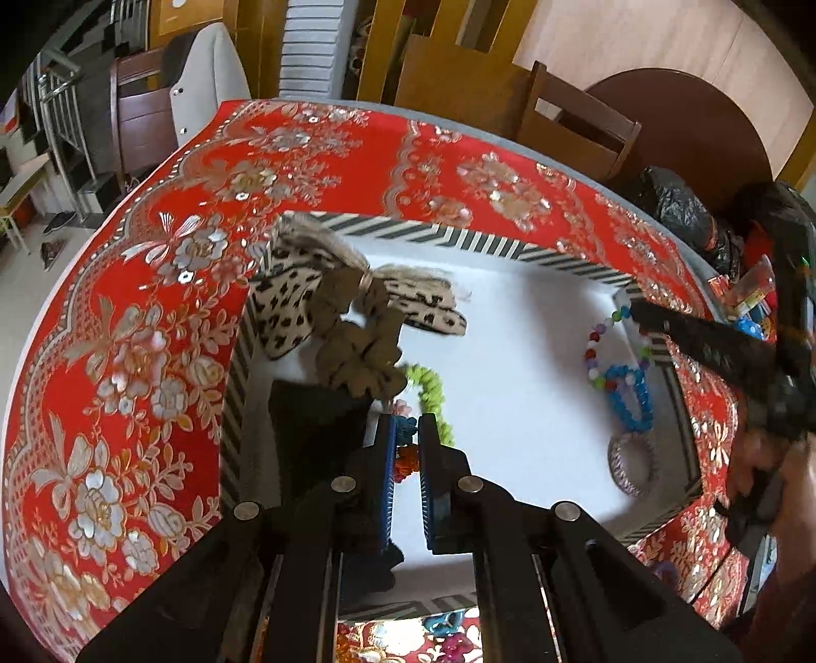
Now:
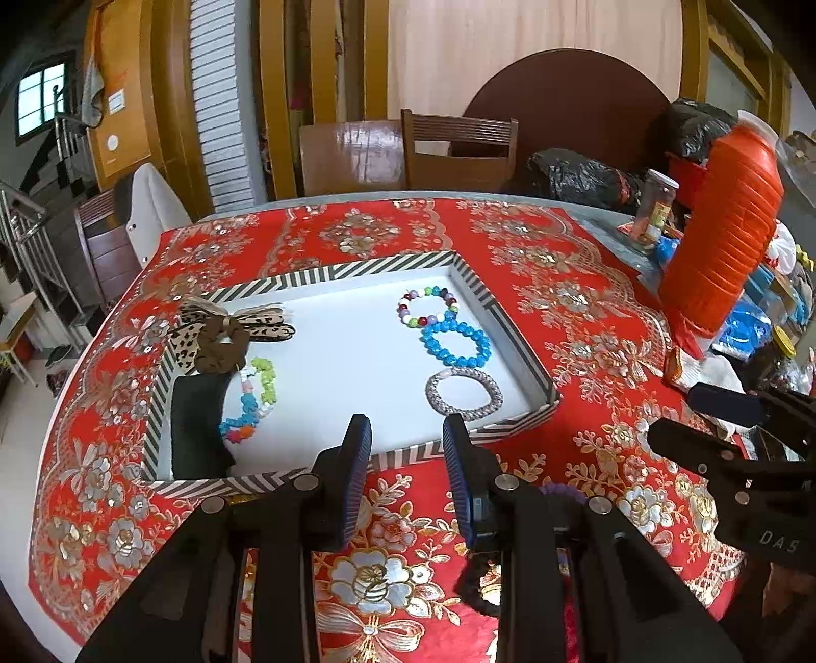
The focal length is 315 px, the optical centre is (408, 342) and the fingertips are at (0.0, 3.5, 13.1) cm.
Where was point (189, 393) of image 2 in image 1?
[312, 428]
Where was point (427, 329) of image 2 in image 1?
[611, 373]
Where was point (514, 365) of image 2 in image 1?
[669, 438]
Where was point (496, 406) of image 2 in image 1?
[653, 484]
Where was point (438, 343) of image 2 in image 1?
[618, 394]
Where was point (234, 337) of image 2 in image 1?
[379, 315]
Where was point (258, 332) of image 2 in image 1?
[417, 316]
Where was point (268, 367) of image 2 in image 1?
[433, 385]
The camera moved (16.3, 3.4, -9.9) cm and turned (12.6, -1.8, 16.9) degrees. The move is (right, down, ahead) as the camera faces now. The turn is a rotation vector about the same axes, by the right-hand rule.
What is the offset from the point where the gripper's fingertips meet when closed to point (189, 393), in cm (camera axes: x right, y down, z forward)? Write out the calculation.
Same point in image 1: (312, 428)
Lens distortion: too large to triangulate
Estimated depth ≈ 21.1 cm
Right of the camera ≈ -18.0 cm
Down from the camera ≈ 4.2 cm
From the fingertips = (right, down, depth) − fingertips = (-18.0, 4.2, 21.1) − (0.0, 3.5, 13.1) = (-18.0, 0.7, 8.0) cm
Between the fingers? no
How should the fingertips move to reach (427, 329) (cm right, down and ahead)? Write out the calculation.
Same point in image 1: (611, 373)
Lens distortion: too large to triangulate
Estimated depth ≈ 31.0 cm
Right of the camera = (x − centre x) × depth ÷ focal length = (427 − 408) × 31.0 ÷ 315 = 1.9 cm
Down from the camera = (y − centre y) × depth ÷ focal length = (329 − 342) × 31.0 ÷ 315 = -1.3 cm
From the fingertips = (right, down, depth) − fingertips = (1.9, -1.3, 31.0) − (0.0, 3.5, 13.1) = (1.9, -4.8, 17.9) cm
Between the fingers? no
